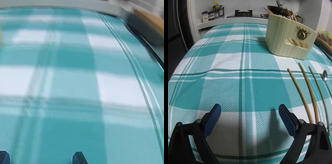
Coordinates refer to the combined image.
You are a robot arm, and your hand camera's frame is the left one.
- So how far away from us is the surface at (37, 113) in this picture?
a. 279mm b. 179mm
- b
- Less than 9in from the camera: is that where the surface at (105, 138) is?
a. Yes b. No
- a
